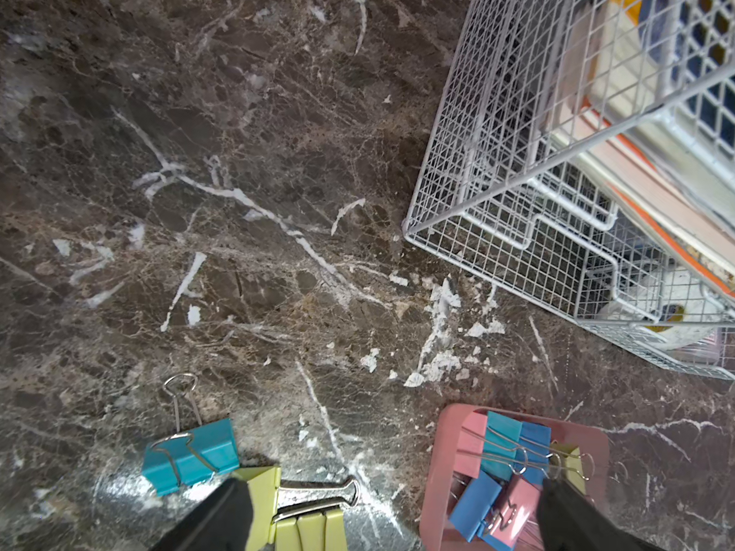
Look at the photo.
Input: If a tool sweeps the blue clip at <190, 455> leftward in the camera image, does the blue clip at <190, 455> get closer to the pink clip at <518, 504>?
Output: no
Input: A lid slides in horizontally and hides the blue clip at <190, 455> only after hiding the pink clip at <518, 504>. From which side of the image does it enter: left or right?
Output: right
